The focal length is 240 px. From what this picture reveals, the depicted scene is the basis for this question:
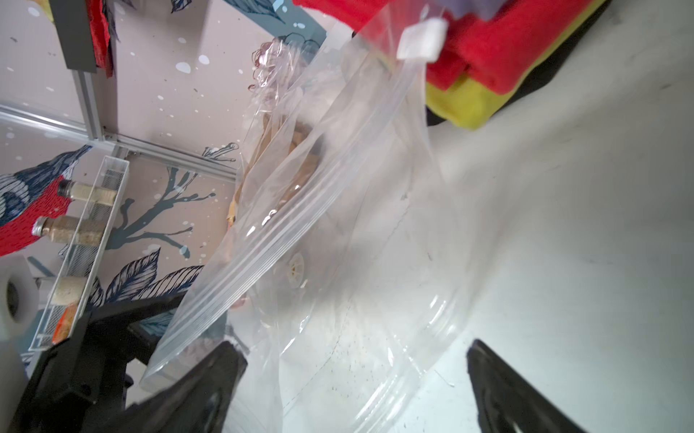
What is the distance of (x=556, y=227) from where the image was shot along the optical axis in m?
0.154

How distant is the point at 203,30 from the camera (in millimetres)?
538

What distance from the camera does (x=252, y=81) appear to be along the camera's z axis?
64.8 centimetres

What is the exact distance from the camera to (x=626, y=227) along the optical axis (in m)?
0.130

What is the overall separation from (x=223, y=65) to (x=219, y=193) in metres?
0.453

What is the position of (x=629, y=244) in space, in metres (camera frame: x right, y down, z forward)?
(0.149, 0.015, 0.129)

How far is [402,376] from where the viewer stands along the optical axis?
0.731 feet

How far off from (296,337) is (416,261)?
255 millimetres

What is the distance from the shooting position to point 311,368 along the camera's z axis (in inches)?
13.32

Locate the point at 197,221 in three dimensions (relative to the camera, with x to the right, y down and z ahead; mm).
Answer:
(-523, 25, 847)

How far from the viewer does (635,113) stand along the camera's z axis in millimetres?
135

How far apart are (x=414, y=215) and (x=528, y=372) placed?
138 millimetres

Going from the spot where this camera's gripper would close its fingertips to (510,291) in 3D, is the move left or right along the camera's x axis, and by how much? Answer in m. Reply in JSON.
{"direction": "right", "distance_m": 0.111}

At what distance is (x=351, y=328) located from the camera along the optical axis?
11.34 inches

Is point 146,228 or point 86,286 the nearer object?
point 86,286

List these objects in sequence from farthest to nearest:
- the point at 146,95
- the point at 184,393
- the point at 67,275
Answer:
the point at 146,95
the point at 67,275
the point at 184,393

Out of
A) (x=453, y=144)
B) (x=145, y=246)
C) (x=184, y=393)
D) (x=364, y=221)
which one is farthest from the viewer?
(x=145, y=246)

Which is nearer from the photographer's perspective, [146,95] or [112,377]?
[112,377]

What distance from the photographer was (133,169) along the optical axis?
0.778m

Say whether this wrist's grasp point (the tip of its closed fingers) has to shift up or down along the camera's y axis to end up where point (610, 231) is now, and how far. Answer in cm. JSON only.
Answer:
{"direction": "up", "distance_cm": 4.1}

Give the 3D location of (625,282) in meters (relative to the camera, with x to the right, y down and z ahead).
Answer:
(0.146, 0.034, 0.127)

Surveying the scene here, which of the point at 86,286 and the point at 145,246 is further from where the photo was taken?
the point at 145,246

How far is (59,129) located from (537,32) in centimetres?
108.0

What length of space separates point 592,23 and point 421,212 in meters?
0.165

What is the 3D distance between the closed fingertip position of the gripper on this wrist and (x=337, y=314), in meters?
0.229

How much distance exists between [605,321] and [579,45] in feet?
0.531

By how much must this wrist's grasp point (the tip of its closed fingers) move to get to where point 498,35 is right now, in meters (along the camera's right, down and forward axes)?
(0.062, -0.120, 0.007)
